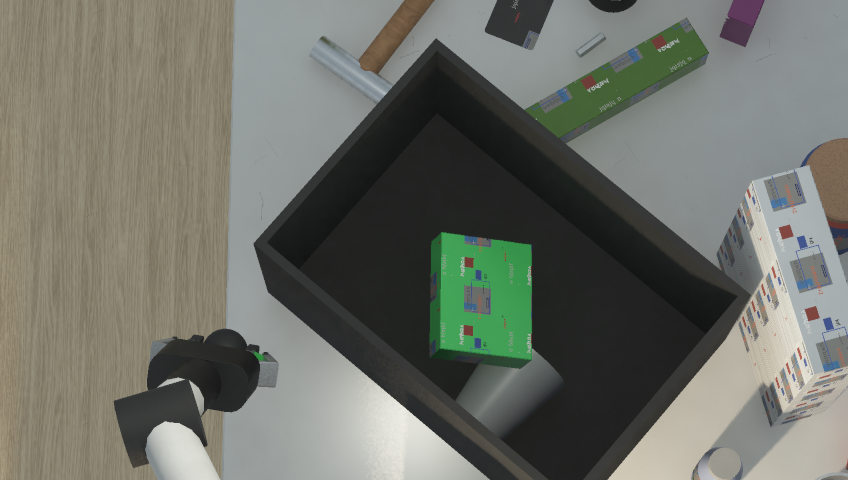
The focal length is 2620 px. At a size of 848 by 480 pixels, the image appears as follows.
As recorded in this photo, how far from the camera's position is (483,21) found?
2.697m

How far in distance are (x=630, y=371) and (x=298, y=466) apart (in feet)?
1.125

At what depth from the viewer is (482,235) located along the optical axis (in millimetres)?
2643

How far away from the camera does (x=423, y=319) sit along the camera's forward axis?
8.610ft

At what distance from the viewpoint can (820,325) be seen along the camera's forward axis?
2.317m

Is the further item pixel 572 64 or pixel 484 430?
pixel 572 64

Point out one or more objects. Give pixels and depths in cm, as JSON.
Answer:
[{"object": "cup", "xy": [509, 393], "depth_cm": 253.1}, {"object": "box", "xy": [621, 82], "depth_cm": 263.9}]

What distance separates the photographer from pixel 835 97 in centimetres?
267.7

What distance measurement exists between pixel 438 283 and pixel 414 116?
185mm

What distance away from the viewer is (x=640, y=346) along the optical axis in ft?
8.587

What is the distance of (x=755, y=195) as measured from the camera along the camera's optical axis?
234.8cm

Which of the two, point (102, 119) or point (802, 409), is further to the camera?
point (102, 119)

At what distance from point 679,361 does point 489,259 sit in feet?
0.773

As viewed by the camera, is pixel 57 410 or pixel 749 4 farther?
pixel 57 410

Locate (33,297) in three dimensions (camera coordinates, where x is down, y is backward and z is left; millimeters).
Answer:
(71, -3253, 484)

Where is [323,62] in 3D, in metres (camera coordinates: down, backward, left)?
(-0.180, -2.667, 0.102)

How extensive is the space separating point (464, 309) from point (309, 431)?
0.223 metres

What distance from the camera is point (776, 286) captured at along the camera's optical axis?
2.367 metres
